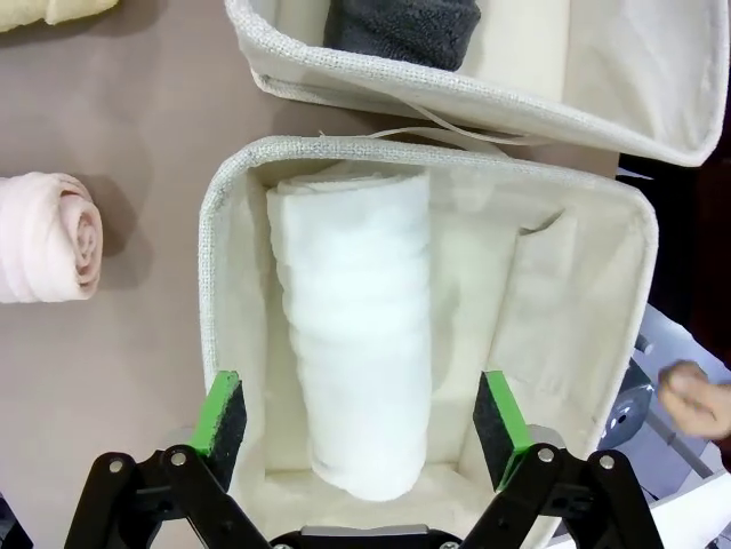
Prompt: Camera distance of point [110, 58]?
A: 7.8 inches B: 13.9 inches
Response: A

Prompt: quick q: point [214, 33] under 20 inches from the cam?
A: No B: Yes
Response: B

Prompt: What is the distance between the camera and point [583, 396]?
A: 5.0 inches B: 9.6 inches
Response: B

